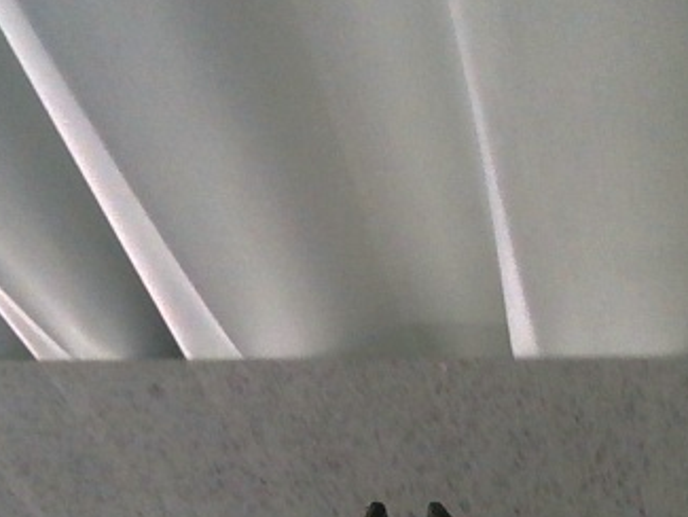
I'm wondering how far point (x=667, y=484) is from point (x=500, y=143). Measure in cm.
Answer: roughly 16 cm
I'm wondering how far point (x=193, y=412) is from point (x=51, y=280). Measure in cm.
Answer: roughly 12 cm
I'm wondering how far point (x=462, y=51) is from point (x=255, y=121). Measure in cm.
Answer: roughly 11 cm
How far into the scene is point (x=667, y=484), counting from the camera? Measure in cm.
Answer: roughly 34 cm
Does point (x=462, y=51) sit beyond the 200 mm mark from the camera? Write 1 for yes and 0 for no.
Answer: 1
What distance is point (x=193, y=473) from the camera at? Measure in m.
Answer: roughly 0.43 m
